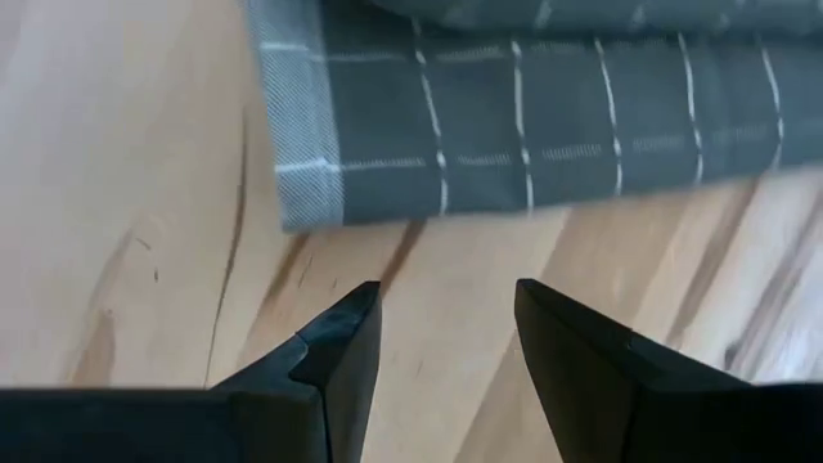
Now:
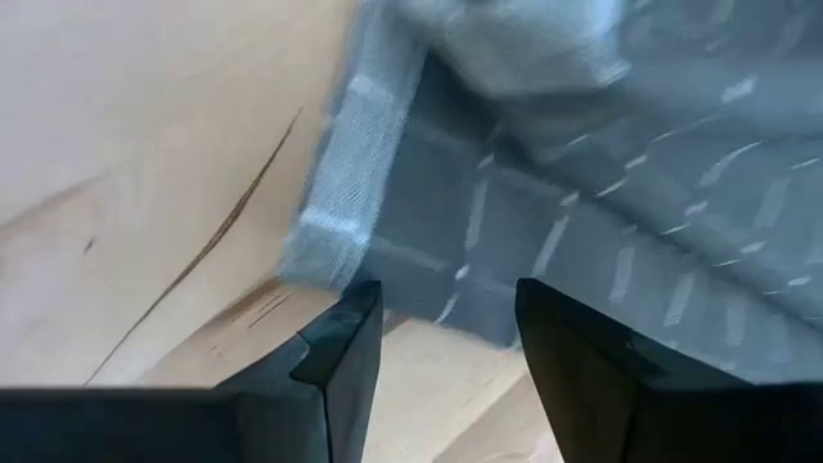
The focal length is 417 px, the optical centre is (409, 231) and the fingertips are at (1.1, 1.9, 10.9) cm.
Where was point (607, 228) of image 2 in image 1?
[574, 57]
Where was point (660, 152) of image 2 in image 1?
out of view
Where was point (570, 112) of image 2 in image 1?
out of view
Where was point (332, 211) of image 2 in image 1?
[298, 159]
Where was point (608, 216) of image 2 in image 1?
[567, 46]
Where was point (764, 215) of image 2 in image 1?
out of view
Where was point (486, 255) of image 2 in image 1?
[459, 134]
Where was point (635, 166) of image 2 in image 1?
out of view
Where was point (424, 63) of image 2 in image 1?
[320, 5]
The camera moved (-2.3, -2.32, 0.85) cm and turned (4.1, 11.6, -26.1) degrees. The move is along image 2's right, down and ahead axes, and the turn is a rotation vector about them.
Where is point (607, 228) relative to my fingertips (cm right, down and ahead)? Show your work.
In image 1: (574, 57)
Lens distortion: small
With the camera's turn undone = (574, 57) rotated by (-4.1, -11.6, 26.1) degrees = (530, 164)
Disparity in x = 530 - 607 = -77 px
Pixels from centre = 530 - 409 = 121 px
Depth = (focal length × move right - pixels from centre × move ahead) / disparity = (417 × (-2.3) - 121 × 0.85) / (-77) = (-959.1 - 102.85) / (-77) = -1061.95 / (-77) = 13.8 cm
Right of the camera = (x - centre x) × depth / focal length = (607 - 409) × 13.8 / 417 = 6.6 cm
Down from the camera = (y - centre y) × depth / focal length = (228 - 231) × 13.8 / 417 = -0.1 cm
From the fingertips = (right, down, depth) - fingertips = (6.6, -0.1, 13.8) - (1.1, 1.9, 10.9) = (5.5, -2.0, 2.9) cm
Would closing now pinch that exact spot? no
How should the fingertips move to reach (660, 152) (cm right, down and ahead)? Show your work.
In image 1: out of view, so can't triangulate
Depth by eye ≈ 12.8 cm
Right of the camera = (x - centre x) × depth / focal length = (660 - 409) × 12.8 / 417 = 7.7 cm
Down from the camera = (y - centre y) × depth / focal length = (152 - 231) × 12.8 / 417 = -2.4 cm
From the fingertips = (right, down, depth) - fingertips = (7.7, -2.4, 12.8) - (1.1, 1.9, 10.9) = (6.6, -4.3, 1.9) cm
Would closing now pinch that exact spot? no
